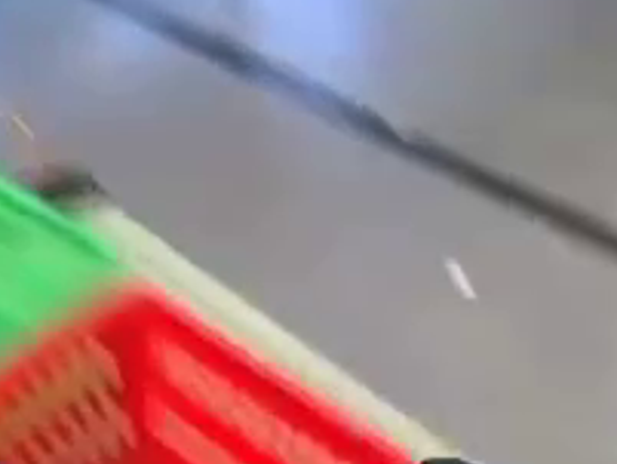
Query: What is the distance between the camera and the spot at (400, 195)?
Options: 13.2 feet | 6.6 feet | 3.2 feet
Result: 6.6 feet
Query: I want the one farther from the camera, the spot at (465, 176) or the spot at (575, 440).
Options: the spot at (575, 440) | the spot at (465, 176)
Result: the spot at (465, 176)
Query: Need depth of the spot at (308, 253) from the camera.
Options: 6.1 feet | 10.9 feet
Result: 6.1 feet
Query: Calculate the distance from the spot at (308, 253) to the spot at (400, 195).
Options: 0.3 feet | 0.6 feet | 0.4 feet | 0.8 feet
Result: 0.8 feet
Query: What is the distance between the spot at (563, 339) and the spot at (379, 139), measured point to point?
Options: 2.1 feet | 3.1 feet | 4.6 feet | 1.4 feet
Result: 2.1 feet
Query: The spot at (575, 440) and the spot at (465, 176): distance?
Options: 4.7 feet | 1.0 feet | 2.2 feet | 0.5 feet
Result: 2.2 feet
